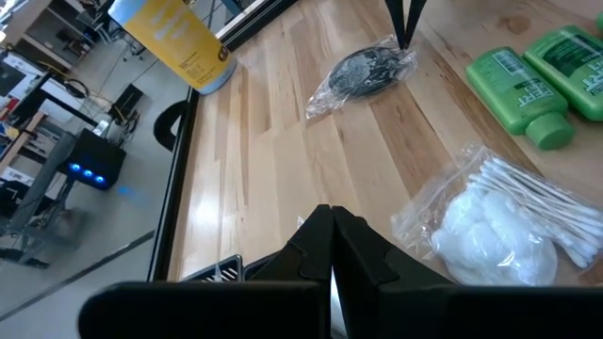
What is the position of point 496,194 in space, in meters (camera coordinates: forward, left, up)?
(0.202, -0.128, -0.015)

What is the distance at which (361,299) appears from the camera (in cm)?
6.9

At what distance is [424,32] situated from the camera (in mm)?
349

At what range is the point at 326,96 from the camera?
15.58 inches

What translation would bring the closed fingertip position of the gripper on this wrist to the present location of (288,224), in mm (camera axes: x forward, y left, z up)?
(208, 26, -35)

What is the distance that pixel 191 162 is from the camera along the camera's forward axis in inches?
20.63

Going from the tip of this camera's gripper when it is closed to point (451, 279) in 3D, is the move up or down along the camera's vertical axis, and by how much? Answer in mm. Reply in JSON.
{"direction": "down", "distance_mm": 52}

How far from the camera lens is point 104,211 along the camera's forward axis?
307.5cm

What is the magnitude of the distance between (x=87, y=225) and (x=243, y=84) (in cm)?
342.5

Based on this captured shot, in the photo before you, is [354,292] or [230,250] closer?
[354,292]

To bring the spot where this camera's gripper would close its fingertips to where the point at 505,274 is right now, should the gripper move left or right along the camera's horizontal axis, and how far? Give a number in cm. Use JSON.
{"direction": "right", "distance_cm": 10.3}

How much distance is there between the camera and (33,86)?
11.007ft

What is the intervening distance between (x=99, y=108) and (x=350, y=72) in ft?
15.461

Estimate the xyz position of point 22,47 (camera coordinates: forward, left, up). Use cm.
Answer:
(434.2, 403.8, 179.4)

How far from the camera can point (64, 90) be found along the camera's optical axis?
380.3cm

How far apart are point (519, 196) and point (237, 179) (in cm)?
31.6

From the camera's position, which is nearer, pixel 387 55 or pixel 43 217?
pixel 387 55

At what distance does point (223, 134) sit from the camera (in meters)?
0.507

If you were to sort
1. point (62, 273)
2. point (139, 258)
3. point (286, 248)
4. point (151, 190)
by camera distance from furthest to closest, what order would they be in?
point (62, 273) > point (151, 190) > point (139, 258) > point (286, 248)

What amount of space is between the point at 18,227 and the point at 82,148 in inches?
35.03

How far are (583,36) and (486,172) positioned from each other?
4.60 inches

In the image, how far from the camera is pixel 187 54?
0.561 meters

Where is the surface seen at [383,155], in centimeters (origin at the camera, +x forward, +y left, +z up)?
(29.2, -7.7, 1.6)

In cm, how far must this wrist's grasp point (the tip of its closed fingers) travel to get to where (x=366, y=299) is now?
4.5

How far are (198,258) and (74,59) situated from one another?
5987mm

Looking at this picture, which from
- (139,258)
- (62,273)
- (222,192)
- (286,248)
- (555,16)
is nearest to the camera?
(286,248)

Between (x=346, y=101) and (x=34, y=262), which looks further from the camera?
(x=34, y=262)
